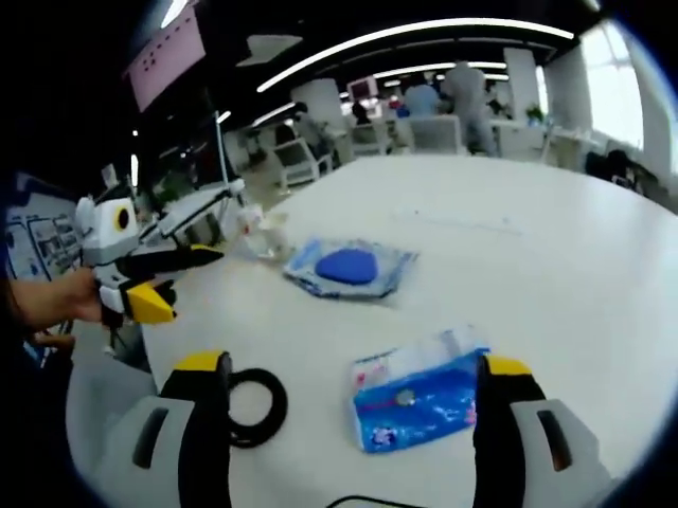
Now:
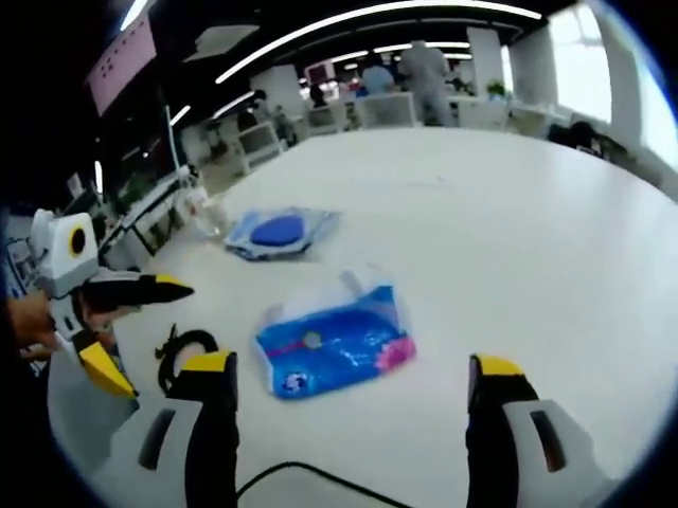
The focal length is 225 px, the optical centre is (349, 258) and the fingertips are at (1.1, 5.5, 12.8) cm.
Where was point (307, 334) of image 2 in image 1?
[401, 392]
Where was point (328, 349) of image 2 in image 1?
[421, 406]
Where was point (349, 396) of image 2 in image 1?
[435, 448]
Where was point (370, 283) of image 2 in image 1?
[467, 344]
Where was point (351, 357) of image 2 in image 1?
[444, 413]
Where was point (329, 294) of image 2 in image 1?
[425, 353]
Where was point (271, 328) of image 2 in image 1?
[371, 390]
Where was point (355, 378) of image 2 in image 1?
[443, 432]
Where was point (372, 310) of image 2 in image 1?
[468, 370]
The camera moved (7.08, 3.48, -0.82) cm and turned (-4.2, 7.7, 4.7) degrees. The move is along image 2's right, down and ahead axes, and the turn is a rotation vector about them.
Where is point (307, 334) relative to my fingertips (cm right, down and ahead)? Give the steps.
Match in image 1: (401, 392)
Lens distortion: too large to triangulate
Depth by eye ≈ 19.3 cm
Right of the camera ≈ -3.8 cm
Down from the camera ≈ 7.0 cm
Offset = (right, down, depth) − fingertips = (-3.8, 7.0, 19.3) − (1.1, 5.5, 12.8) = (-4.9, 1.5, 6.5) cm
Between the fingers? no
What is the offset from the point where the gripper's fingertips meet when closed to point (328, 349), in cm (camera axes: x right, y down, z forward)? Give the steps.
Match in image 1: (421, 406)
Lens distortion: too large to triangulate
Depth by eye ≈ 18.8 cm
Right of the camera ≈ -1.8 cm
Down from the camera ≈ 8.2 cm
Offset = (right, down, depth) − fingertips = (-1.8, 8.2, 18.8) − (1.1, 5.5, 12.8) = (-2.9, 2.7, 6.0) cm
Between the fingers? no
